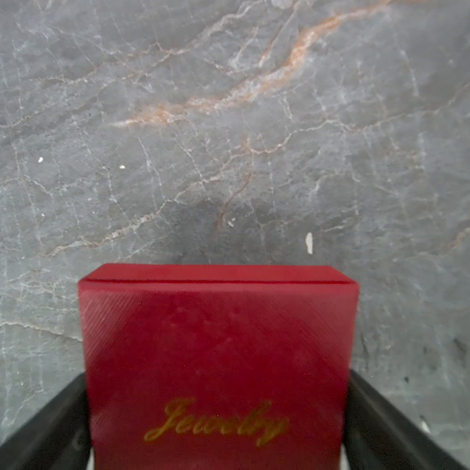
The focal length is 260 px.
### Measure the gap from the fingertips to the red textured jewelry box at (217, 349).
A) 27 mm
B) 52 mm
A

